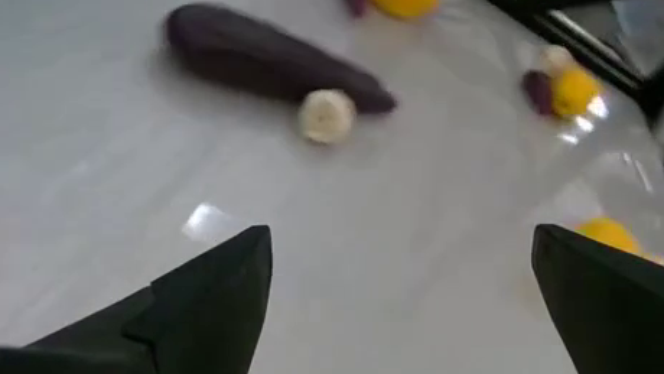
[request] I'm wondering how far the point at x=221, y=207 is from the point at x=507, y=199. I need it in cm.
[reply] Approximately 22.3 centimetres.
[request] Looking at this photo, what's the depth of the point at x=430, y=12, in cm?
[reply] Approximately 50.1 centimetres.
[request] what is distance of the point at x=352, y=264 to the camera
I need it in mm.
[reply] Approximately 257 millimetres.
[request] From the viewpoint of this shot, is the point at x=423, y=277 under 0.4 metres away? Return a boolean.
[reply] True
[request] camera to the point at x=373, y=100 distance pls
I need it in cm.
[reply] Approximately 32.8 centimetres.
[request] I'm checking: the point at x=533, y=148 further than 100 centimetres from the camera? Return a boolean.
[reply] False
